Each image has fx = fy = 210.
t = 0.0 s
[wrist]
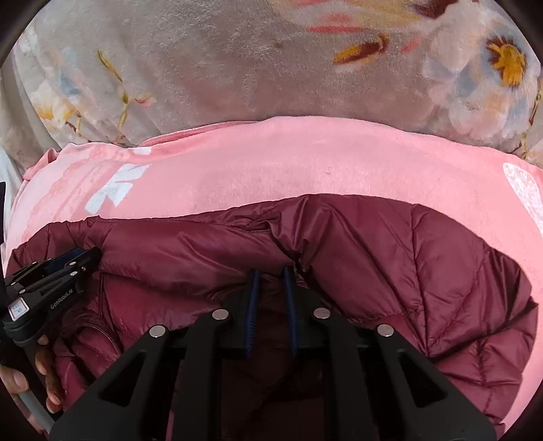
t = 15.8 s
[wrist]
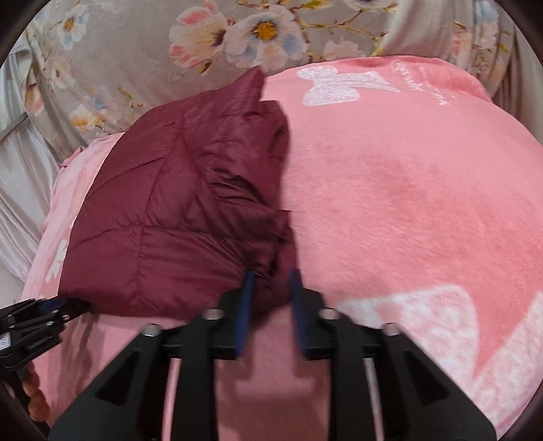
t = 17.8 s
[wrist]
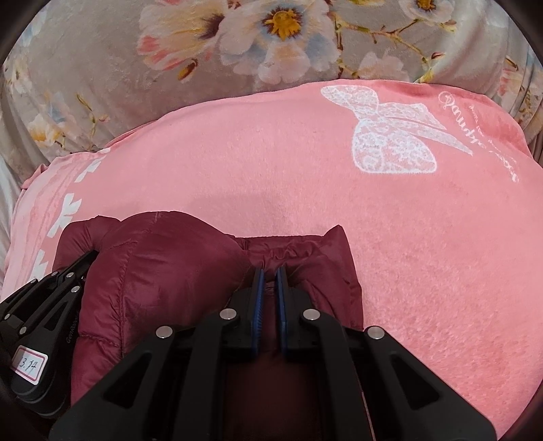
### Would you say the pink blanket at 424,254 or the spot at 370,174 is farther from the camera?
spot at 370,174

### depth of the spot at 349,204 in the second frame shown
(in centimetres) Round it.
17

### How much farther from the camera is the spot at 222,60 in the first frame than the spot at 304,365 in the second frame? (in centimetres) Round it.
5

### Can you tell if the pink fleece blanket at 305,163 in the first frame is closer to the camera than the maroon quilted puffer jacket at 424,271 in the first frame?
Nope

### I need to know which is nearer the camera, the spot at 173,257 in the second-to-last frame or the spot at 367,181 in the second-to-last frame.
spot at 173,257 in the second-to-last frame

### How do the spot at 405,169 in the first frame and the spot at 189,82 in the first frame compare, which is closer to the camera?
spot at 405,169 in the first frame

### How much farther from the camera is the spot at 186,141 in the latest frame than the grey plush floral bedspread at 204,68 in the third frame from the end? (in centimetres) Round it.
11

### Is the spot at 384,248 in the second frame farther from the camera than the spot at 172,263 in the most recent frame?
Yep

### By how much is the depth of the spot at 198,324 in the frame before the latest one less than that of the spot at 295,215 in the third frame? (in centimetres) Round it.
10

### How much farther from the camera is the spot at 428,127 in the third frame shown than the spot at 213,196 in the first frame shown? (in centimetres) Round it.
7

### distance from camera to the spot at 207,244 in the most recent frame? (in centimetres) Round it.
12

